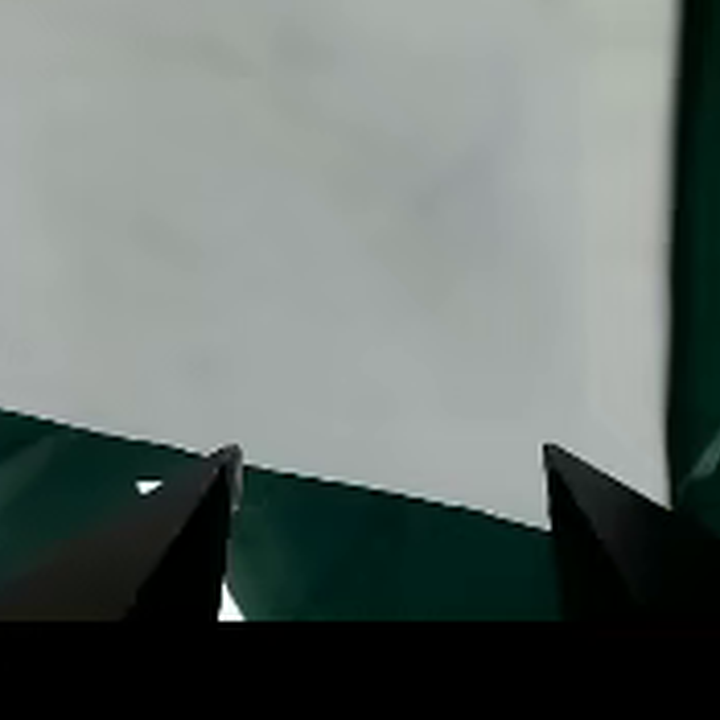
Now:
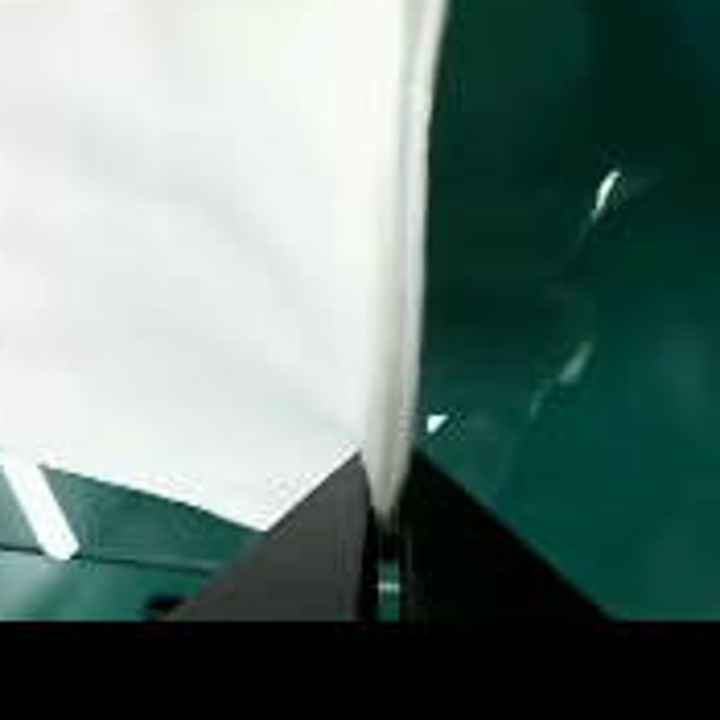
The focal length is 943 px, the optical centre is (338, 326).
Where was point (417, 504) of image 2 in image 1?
on the gripper
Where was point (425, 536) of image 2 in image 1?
on the gripper
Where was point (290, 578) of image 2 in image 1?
on the gripper
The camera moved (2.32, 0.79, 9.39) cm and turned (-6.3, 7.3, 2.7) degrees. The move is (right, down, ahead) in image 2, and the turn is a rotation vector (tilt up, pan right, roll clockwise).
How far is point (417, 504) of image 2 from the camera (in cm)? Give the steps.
In image 1: it moves with the camera, so can't triangulate
Depth ≈ 13.6 cm
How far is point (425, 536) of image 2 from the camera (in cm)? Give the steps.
In image 1: it moves with the camera, so can't triangulate
Depth ≈ 12.6 cm
